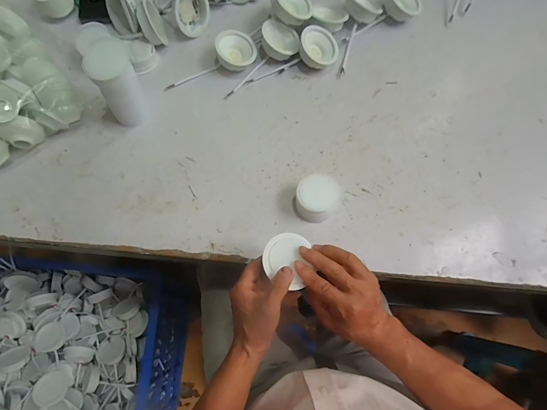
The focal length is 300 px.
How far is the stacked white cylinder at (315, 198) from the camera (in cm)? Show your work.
Opposite edges: (318, 173), (318, 223)
True span ≈ 7.5 cm
Apparent span = 223 − 173 = 50 px
Distance = focal length × true span / apparent span = 300 × 7.5 / 50 = 45.0 cm
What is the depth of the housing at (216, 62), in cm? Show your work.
Opposite edges: (165, 90), (260, 29)
True span ≈ 19.8 cm
Apparent span = √((260 − 165)² + (90 − 29)²) = 113 px
Distance = focal length × true span / apparent span = 300 × 19.8 / 113 = 52.6 cm
